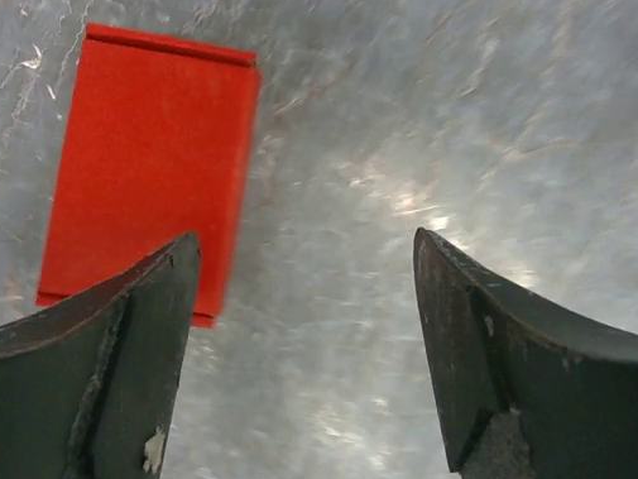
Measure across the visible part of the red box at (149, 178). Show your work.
True size ≈ 8.2 cm
Edges: (60, 163), (241, 194)
Apparent size = √((241 − 60)² + (194 − 163)²) = 184 px
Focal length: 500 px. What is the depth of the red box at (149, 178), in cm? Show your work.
Distance = focal length × true size ÷ apparent size = 500 × 8.2 ÷ 184 = 22.3 cm
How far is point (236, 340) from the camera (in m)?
0.252
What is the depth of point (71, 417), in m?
0.070
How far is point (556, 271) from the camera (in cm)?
27.1
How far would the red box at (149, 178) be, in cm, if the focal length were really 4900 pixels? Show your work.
Distance = focal length × true size ÷ apparent size = 4900 × 8.2 ÷ 184 = 218.4 cm
